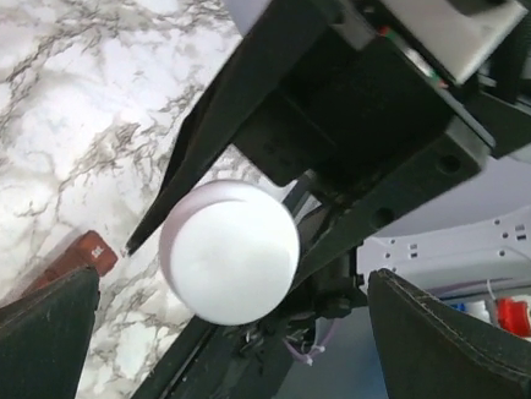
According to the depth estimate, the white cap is 0.146m from the camera.
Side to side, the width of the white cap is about 0.049m.
